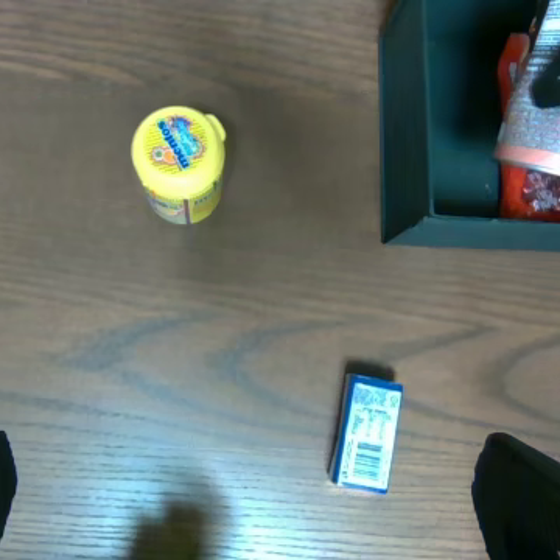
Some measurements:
Query: How long is the small blue box located at [372, 395] (cm)?
Result: around 7.5 cm
Query: The small blue box located at [372, 395] from the red candy bag located at [545, 196], distance (cm)?
Result: around 19.4 cm
Query: Edge to edge, how wide is the small blue box located at [372, 395] (cm)?
Result: around 3.8 cm
